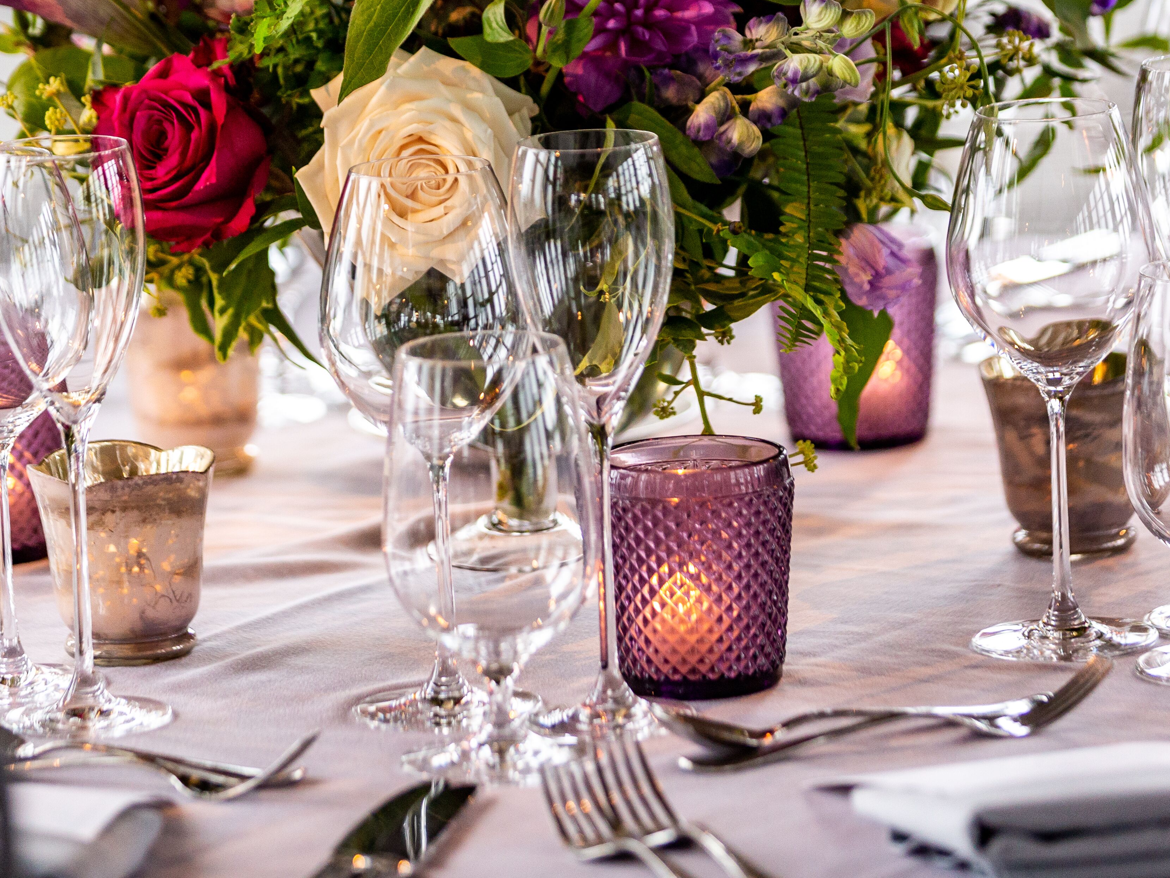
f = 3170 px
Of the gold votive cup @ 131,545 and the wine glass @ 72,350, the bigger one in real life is the wine glass.
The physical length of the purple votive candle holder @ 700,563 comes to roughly 9.5 cm.
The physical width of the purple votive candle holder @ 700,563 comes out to 6.4 cm.
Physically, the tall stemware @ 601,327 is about 21.4 cm in length.
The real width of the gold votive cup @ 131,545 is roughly 6.1 cm.
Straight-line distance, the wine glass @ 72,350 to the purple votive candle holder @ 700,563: 24.1 cm.
